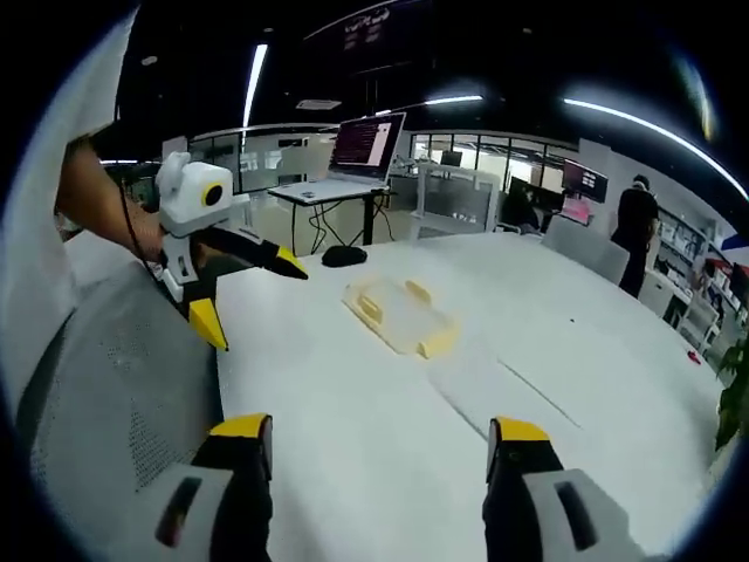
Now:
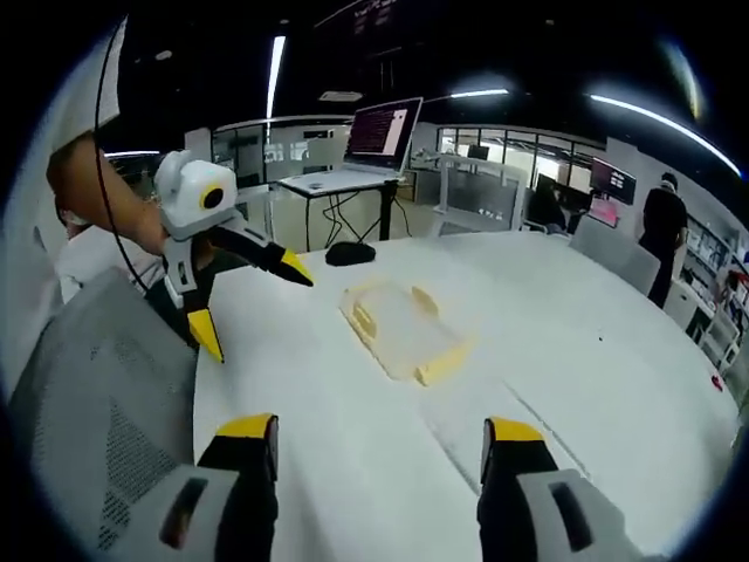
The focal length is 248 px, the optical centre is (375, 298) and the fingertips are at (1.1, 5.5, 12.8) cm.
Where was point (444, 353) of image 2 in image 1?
[440, 334]
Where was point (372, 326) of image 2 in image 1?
[379, 313]
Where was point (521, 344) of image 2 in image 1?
[506, 327]
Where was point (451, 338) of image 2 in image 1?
[445, 322]
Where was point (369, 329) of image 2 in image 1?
[375, 316]
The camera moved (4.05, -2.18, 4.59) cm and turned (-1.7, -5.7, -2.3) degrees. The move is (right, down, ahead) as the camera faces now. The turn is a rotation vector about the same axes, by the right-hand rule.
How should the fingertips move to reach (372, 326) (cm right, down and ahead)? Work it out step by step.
Same point in image 1: (379, 313)
Lens distortion: small
Corrected for the turn = (379, 313) rotated by (1.7, 5.7, 2.3) degrees = (403, 306)
Disparity in x = 403 - 372 = 31 px
Pixels from centre = 403 - 375 = 28 px
Depth = (focal length * move right - pixels from centre * move ahead) / disparity = (248 * 4.05 - 28 * 4.59) / 31 = (1004.4 - 128.52) / 31 = 875.88 / 31 = 28.3 cm
Right of the camera = (x - centre x) * depth / focal length = (372 - 375) * 28.3 / 248 = -0.3 cm
Down from the camera = (y - centre y) * depth / focal length = (326 - 298) * 28.3 / 248 = 3.2 cm
From the fingertips = (right, down, depth) - fingertips = (-0.3, 3.2, 28.3) - (1.1, 5.5, 12.8) = (-1.4, -2.3, 15.5) cm
Between the fingers? no
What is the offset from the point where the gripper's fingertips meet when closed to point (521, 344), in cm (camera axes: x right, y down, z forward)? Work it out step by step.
Same point in image 1: (506, 327)
Lens distortion: too large to triangulate
Depth: about 29.4 cm
Right of the camera: about 20.0 cm
Down from the camera: about 6.3 cm
From the fingertips = (right, down, depth) - fingertips = (20.0, 6.3, 29.4) - (1.1, 5.5, 12.8) = (18.9, 0.8, 16.6) cm
Between the fingers? no
